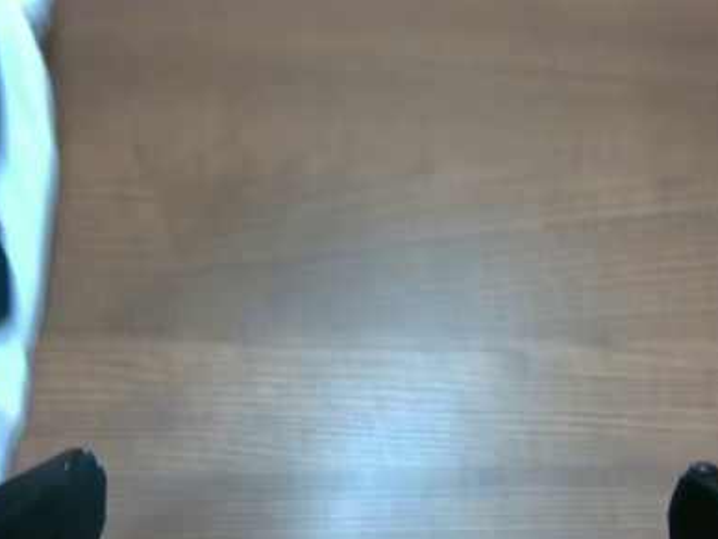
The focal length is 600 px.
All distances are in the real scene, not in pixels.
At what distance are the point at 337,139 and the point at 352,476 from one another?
21.1 cm

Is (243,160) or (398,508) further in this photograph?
(243,160)

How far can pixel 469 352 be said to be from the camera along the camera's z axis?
0.349 m

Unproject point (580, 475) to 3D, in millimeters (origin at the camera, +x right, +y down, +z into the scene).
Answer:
(124, 115, 328)

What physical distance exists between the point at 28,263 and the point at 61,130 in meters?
0.097

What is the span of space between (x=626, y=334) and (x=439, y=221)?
0.447ft

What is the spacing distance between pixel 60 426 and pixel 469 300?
0.231 meters

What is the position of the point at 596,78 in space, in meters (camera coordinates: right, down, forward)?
(0.182, -0.146, 0.449)

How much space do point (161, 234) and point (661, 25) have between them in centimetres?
42.5

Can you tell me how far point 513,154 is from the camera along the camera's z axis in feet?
1.346

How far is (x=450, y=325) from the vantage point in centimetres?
35.5

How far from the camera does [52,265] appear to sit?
0.341m

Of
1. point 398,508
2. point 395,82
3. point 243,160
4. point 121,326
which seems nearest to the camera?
point 398,508

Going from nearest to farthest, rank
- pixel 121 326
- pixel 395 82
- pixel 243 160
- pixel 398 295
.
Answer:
pixel 121 326
pixel 398 295
pixel 243 160
pixel 395 82

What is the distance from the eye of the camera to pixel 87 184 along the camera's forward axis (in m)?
0.364

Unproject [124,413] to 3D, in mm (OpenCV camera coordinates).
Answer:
(-120, 74, 314)

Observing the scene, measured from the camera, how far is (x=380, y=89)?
1.373 feet

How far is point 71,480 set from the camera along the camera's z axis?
88 millimetres

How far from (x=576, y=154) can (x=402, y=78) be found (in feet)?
0.441

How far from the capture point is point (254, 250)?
359 mm

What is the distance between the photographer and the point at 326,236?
1.209 ft

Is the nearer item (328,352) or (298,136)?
(328,352)

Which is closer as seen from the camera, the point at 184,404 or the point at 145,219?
the point at 184,404
